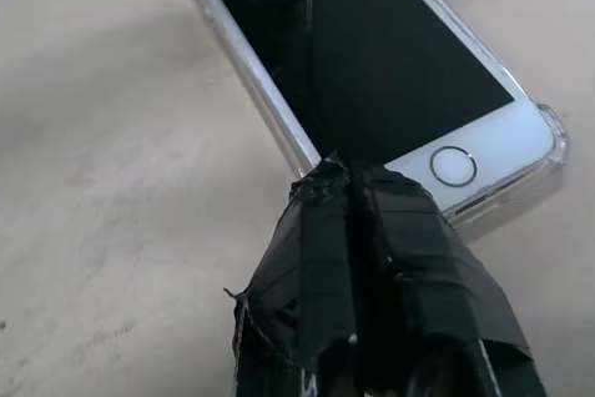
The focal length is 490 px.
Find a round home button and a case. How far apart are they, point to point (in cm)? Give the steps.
Round home button: pixel (454, 166), depth ≈ 11.1 cm
Case: pixel (509, 197), depth ≈ 11.1 cm
Difference in the image plane ≈ 1.4 cm
Depth difference = 11.1 - 11.1 = 0.0 cm
Straight-line distance = √(difference in the image plane² + depth difference²) = √(1.4² + 0.0²) = 1.4 cm
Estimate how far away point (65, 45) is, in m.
0.138
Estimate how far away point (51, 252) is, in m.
0.111
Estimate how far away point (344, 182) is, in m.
0.086
